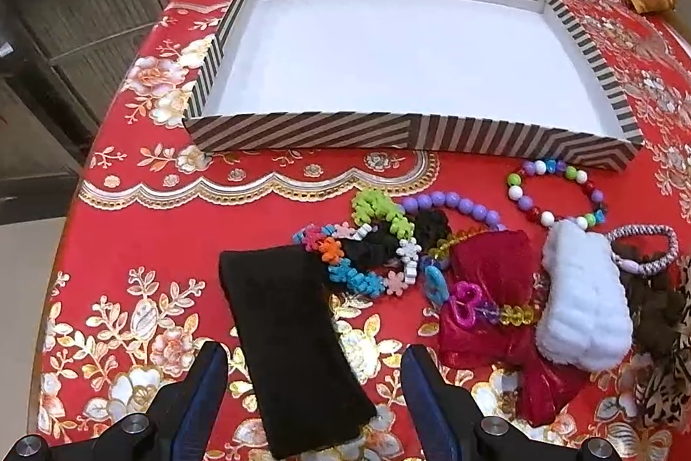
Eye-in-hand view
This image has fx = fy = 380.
Q: If the arm adds an item to the left end of the row formed by the crimson bow near 493,291 and the black headband near 299,346, which one does it go next to, the black headband near 299,346 or the crimson bow near 493,291?
A: the black headband
Q: If this picture were rotated 180 degrees, would the white fluffy scrunchie near 582,303 end up to the left or right of the black headband near 299,346?
A: left
